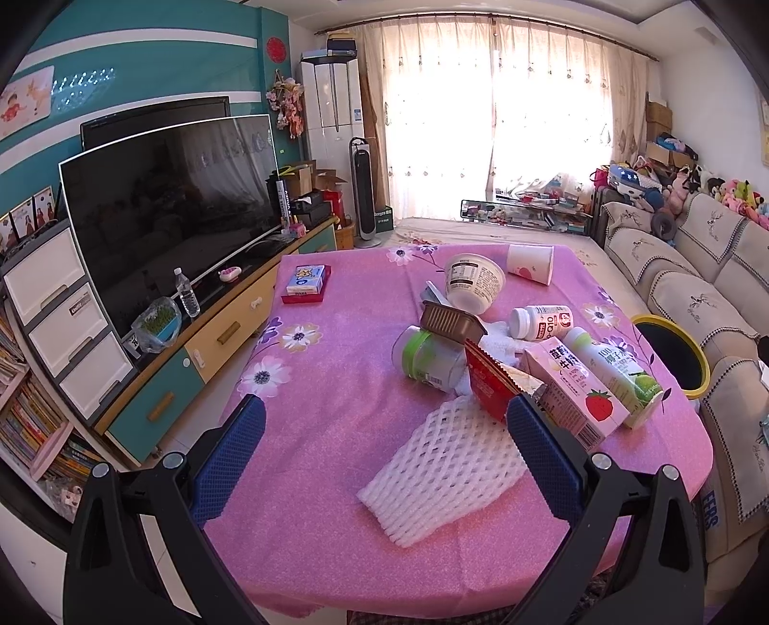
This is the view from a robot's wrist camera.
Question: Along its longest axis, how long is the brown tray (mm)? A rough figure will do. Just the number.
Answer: 76

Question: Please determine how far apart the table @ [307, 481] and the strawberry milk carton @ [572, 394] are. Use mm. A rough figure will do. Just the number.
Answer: 250

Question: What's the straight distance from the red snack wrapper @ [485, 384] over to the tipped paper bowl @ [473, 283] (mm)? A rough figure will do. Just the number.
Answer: 192

